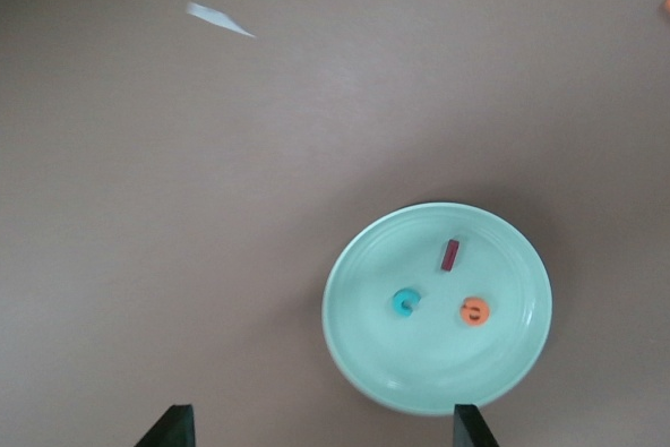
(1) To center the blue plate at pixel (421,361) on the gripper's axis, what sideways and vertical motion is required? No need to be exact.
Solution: The gripper should go 74 mm right and 66 mm down.
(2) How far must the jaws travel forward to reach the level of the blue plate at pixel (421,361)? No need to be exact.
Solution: 242 mm.
